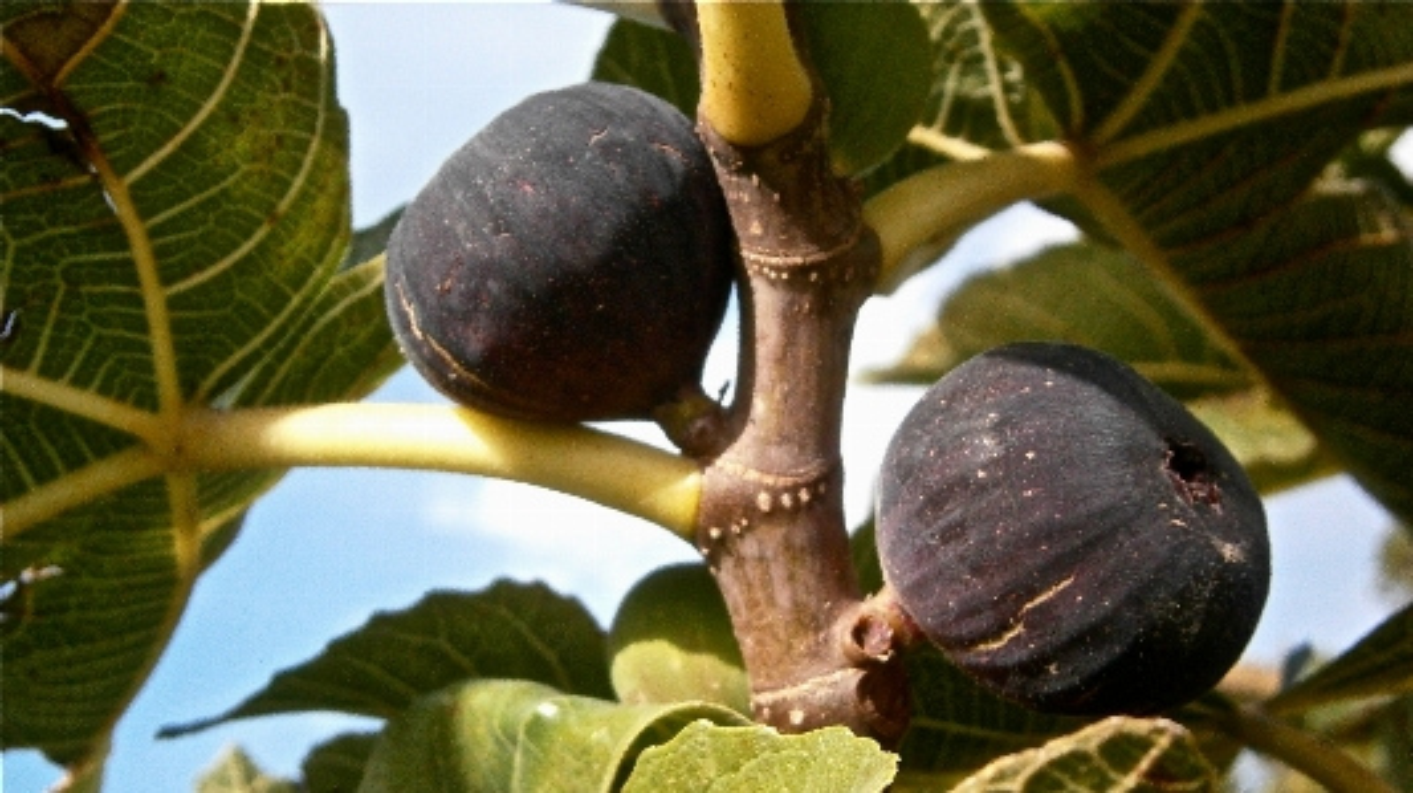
[request] Give your best guess for how wide the dark fig fruit at (1072, 534) is. A rough figure will do.
[reply] About 44 millimetres
[request] What's the grasp width for the fig stem at (449, 452)? A rough figure will do.
[reply] About 7 millimetres
